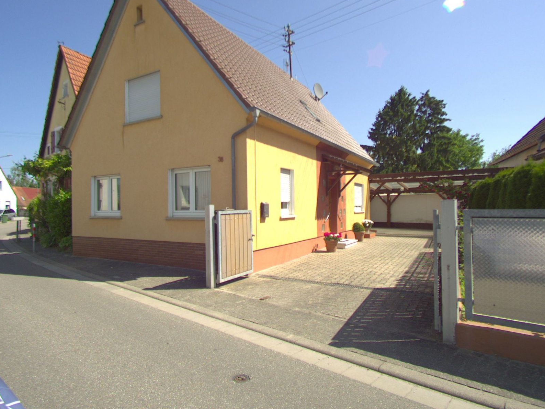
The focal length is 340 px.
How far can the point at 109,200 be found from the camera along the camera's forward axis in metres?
10.2

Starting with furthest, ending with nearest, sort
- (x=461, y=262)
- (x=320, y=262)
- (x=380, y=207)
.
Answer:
(x=380, y=207) → (x=320, y=262) → (x=461, y=262)

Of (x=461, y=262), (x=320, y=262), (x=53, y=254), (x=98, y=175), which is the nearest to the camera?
(x=461, y=262)

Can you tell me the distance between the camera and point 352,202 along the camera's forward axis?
14695 millimetres

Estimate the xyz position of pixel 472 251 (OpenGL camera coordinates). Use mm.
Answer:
(2110, -478, -3718)

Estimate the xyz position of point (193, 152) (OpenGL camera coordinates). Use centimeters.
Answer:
(-195, 126, -837)

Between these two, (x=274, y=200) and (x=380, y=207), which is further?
(x=380, y=207)

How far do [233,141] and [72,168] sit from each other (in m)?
7.87

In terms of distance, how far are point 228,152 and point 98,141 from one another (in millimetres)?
5002

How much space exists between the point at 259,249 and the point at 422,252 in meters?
6.20

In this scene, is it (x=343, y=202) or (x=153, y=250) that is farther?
(x=343, y=202)

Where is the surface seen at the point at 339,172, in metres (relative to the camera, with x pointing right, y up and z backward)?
(2.27, 1.05, -11.75)

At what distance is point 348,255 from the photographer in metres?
10.9

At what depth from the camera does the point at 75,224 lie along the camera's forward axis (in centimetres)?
1089

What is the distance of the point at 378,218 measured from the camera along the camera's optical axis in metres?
22.6

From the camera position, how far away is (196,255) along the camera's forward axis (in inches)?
327

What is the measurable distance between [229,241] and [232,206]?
127 cm

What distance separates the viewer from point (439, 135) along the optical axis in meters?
46.1

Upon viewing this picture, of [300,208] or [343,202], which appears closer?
[300,208]

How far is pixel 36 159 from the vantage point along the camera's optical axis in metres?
15.4

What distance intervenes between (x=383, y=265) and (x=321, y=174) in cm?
381

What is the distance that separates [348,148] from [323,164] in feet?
8.95

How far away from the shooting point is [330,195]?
1230 centimetres
